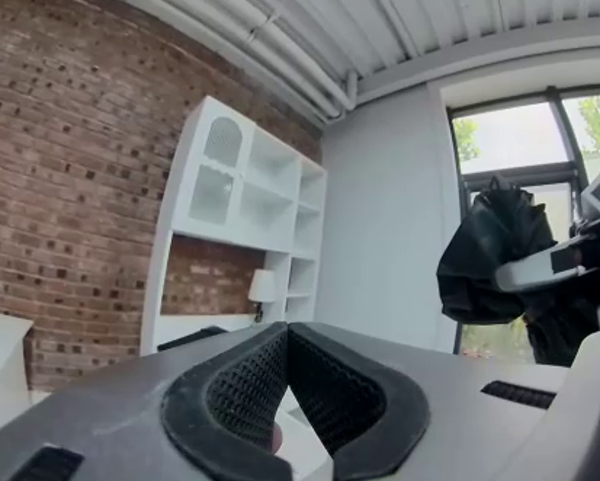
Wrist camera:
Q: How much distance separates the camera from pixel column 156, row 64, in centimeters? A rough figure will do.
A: about 86 centimeters
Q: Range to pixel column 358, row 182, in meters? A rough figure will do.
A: about 1.68 meters
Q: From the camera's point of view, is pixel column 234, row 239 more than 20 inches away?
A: yes
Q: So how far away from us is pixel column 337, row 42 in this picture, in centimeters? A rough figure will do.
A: about 132 centimeters
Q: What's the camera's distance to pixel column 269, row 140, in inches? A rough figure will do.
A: about 47 inches
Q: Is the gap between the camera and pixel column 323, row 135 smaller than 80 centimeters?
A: no
